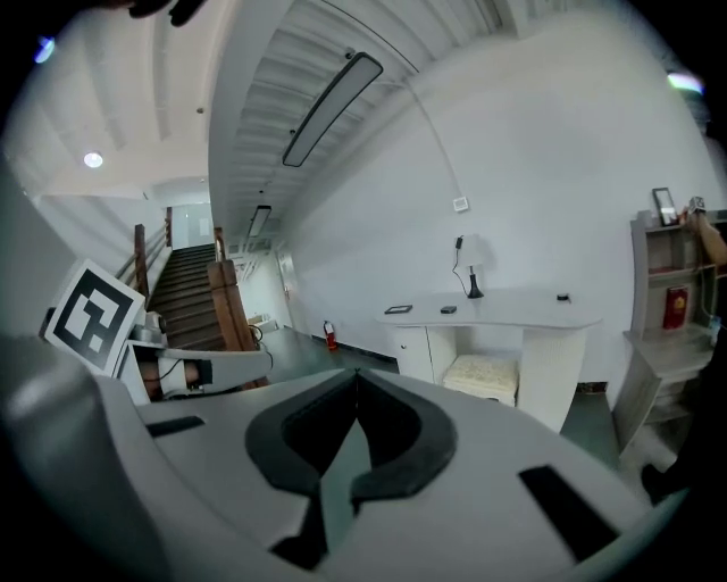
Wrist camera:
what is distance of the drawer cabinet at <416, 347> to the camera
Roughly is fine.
Around 91 centimeters.

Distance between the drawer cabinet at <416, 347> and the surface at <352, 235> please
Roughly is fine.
Around 136 centimeters.

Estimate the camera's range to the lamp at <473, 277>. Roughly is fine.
Around 92 centimeters.

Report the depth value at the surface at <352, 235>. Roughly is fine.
Around 184 centimeters.

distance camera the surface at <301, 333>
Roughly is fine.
Around 376 centimeters.

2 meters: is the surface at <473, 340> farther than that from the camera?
Nope.

